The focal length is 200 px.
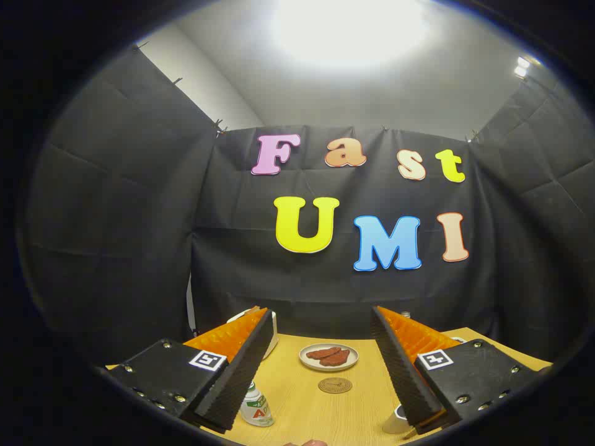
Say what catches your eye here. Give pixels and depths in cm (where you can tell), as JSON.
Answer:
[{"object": "pale cup", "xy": [396, 420]}, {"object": "white plate", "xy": [328, 357], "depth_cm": 50.5}, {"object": "round brown coaster", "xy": [334, 385]}, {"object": "wooden table", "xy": [302, 409]}, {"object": "green cap", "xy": [252, 386]}]

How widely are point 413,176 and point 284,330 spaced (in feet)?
3.726

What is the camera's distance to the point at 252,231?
95.6 cm

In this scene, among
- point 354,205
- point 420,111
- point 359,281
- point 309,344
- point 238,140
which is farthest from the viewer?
point 420,111

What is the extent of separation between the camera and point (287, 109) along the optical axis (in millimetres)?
1987

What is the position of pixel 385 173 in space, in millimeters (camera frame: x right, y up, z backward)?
(464, 312, -994)

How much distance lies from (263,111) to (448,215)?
2254 millimetres

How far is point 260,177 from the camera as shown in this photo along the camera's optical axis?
1048 mm

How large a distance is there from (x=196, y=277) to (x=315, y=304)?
613 mm

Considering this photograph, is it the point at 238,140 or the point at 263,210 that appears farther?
the point at 238,140

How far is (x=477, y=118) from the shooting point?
129.1 cm

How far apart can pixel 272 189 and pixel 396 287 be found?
0.814 m

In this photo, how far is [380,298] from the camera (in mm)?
807

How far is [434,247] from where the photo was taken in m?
0.845

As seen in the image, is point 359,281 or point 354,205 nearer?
point 359,281

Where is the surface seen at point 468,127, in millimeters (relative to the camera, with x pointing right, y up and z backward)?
(1930, 1349, -1474)

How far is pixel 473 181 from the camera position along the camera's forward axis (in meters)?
0.917

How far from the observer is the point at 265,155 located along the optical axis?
1.101 m
